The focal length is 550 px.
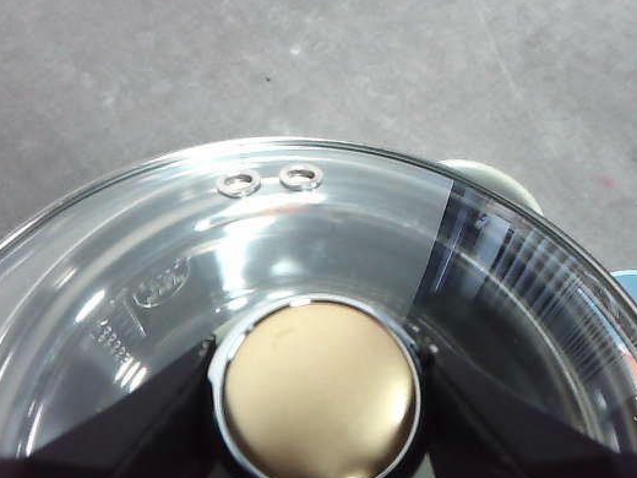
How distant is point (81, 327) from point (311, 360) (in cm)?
9.4

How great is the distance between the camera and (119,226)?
17.7 centimetres

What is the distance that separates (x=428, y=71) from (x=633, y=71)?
0.595ft

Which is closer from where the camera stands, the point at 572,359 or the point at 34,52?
the point at 572,359

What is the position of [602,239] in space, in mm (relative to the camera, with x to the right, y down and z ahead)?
(202, 0, 399)

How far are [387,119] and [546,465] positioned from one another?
38.8 cm

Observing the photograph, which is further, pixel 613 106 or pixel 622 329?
pixel 613 106

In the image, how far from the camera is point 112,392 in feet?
0.568

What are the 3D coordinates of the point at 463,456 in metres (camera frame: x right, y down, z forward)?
(0.025, 0.037, 0.096)

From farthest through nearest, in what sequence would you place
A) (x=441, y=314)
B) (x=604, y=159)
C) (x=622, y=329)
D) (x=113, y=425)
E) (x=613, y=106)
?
1. (x=613, y=106)
2. (x=604, y=159)
3. (x=441, y=314)
4. (x=622, y=329)
5. (x=113, y=425)

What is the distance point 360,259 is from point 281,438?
0.102 meters

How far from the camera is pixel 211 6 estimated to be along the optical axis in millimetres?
485

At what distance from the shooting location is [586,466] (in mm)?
63

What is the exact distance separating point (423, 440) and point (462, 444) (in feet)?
0.042

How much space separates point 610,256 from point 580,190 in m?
0.056

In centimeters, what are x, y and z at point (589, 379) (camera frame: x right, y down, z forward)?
(7.6, 3.9, 15.7)

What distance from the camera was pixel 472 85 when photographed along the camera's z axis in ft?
1.521

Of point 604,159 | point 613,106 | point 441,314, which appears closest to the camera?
point 441,314

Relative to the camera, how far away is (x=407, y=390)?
0.335 feet

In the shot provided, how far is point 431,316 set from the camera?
0.189m

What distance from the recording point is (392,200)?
189mm

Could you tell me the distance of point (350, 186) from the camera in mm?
191
